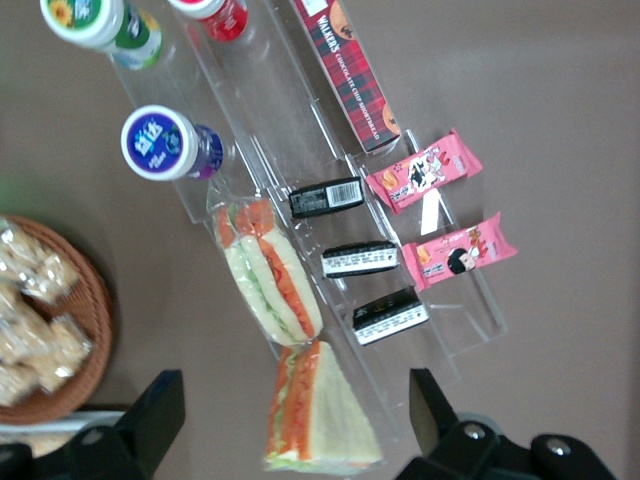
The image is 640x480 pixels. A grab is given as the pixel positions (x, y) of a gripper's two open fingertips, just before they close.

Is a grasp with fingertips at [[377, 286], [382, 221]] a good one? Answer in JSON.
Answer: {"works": true}

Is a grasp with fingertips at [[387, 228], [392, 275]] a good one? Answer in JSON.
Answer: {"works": true}

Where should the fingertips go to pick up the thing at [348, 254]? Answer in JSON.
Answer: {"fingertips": [[355, 231], [362, 279]]}

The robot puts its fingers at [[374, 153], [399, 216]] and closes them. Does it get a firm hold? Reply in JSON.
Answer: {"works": false, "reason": "off_balance"}

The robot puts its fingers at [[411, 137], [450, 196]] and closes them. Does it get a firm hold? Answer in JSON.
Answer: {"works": true}

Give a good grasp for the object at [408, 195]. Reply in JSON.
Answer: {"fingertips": [[407, 147], [434, 197]]}

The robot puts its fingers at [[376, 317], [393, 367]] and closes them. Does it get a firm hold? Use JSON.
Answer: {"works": false, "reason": "finger_hits_object"}

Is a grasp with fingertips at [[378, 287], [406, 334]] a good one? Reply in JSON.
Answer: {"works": true}

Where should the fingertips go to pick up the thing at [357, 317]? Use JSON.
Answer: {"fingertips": [[378, 288], [395, 339]]}

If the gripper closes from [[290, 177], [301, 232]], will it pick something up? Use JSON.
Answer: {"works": true}

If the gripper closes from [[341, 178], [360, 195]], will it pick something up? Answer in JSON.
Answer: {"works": false, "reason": "too_narrow"}

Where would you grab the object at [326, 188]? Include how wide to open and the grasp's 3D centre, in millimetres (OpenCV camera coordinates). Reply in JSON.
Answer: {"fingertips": [[323, 172], [333, 222]], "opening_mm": 52, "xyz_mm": [4, -44, 398]}

